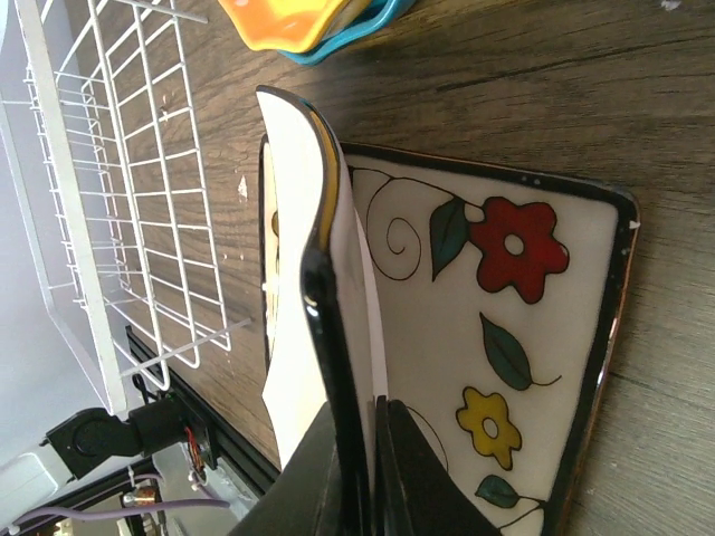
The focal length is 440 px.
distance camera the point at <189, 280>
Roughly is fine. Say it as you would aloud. Forty-seven centimetres.
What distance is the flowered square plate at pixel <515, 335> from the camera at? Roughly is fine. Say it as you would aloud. Seventeen centimetres.
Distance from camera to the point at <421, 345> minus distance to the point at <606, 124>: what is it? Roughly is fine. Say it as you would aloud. Eight centimetres.
